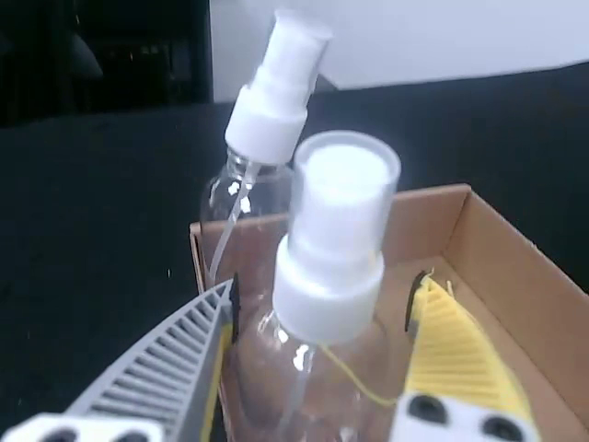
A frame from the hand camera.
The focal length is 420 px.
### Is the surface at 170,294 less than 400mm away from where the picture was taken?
yes

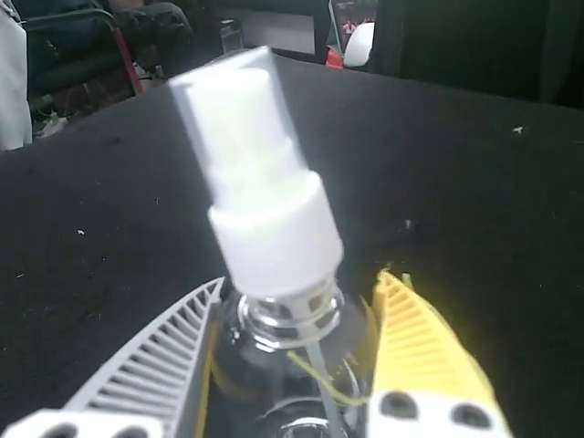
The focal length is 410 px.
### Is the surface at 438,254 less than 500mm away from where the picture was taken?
yes

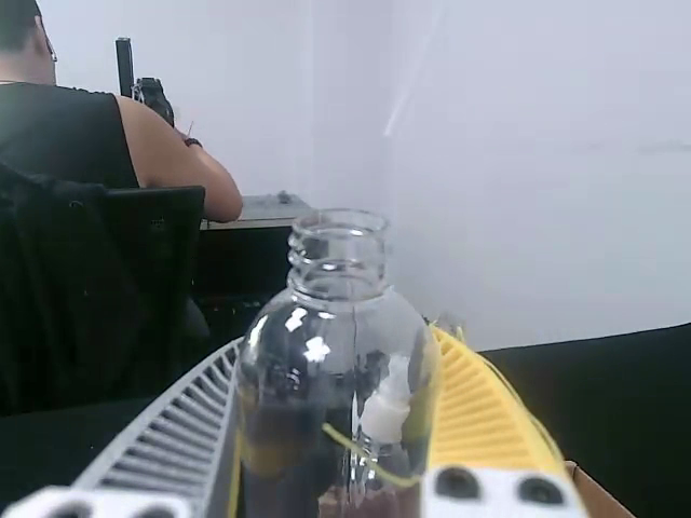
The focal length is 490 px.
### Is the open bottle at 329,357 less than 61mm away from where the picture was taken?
no

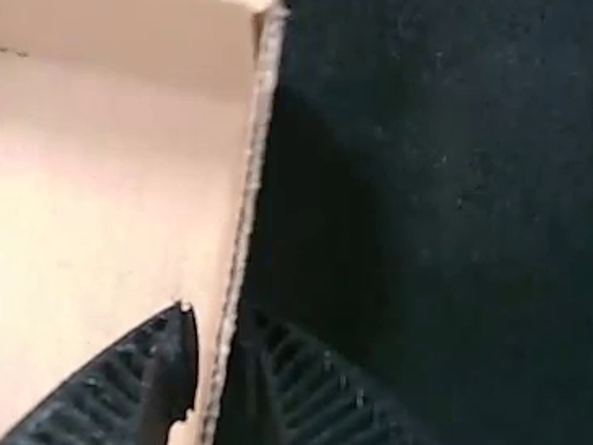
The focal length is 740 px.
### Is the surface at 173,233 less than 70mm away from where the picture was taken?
no

